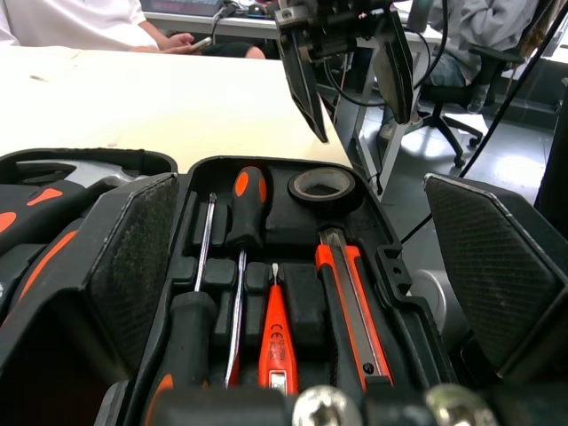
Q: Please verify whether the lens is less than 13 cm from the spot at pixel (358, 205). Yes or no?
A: No
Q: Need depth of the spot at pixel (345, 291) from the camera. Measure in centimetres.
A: 18.2 cm
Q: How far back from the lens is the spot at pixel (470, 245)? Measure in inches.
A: 3.0 in
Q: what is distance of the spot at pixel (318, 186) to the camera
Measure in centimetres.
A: 27.3 cm
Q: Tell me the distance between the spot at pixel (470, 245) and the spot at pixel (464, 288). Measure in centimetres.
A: 1.1 cm
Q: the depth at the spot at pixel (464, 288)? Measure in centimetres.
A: 7.9 cm
